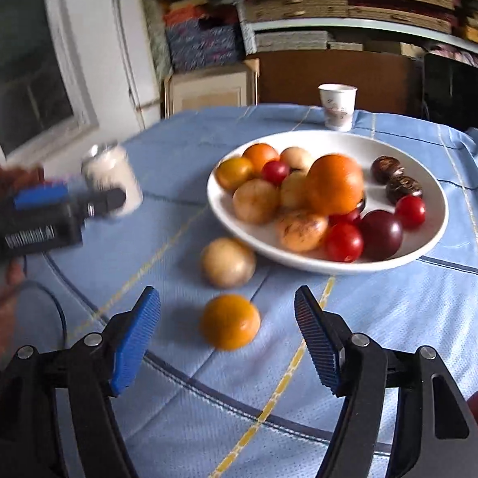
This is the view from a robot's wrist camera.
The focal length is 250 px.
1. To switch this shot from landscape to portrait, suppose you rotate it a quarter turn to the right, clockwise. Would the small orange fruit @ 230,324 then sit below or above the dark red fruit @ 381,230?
above
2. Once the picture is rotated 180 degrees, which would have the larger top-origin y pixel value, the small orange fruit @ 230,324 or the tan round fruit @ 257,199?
the tan round fruit
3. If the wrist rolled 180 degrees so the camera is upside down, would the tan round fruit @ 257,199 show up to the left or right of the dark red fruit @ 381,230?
right
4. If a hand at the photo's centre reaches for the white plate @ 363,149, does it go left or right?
right
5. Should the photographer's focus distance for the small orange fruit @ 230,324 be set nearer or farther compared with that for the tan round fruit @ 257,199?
nearer
